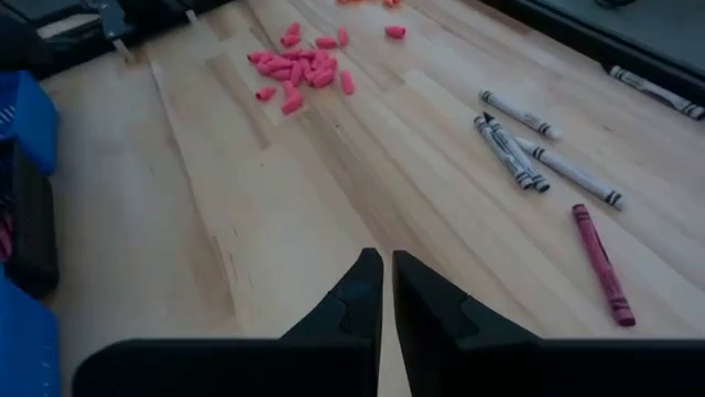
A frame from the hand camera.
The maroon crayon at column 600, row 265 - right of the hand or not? Yes.
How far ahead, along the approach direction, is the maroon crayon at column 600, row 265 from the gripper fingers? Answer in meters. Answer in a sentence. The forward offset of the maroon crayon at column 600, row 265 from the gripper's fingertips along the gripper's axis is 0.099 meters.
